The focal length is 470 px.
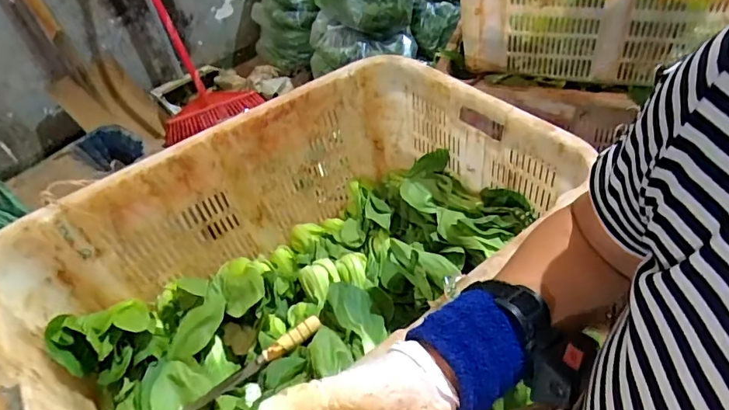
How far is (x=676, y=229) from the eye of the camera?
223 millimetres

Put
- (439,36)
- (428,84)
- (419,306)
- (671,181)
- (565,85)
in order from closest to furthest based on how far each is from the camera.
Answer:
1. (671,181)
2. (419,306)
3. (428,84)
4. (565,85)
5. (439,36)

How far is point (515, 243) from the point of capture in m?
0.485

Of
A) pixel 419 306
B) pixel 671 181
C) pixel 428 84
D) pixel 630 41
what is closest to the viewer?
pixel 671 181

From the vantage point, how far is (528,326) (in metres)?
0.338

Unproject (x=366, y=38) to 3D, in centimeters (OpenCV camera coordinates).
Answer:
(1.1, -50.3, 139.8)

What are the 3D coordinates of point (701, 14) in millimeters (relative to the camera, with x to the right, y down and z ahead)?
(600, -340, 756)

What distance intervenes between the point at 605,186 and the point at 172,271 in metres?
0.689

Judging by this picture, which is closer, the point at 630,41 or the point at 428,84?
the point at 428,84

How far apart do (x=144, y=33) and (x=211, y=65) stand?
0.224m

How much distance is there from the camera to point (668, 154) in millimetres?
223

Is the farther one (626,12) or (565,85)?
(565,85)

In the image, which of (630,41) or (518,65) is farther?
(518,65)

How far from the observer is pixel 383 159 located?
91.8 cm

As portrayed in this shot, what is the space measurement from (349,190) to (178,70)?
1.057 metres

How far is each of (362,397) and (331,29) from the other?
4.323 feet

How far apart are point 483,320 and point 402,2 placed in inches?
49.51

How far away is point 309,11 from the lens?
1.559m

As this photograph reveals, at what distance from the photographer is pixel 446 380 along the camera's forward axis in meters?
0.316

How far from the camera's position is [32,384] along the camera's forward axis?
21.98 inches

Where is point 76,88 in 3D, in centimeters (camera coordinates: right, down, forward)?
(-85.3, -35.1, 149.9)

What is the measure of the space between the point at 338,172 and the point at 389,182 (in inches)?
3.88

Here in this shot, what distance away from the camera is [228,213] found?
0.808 metres
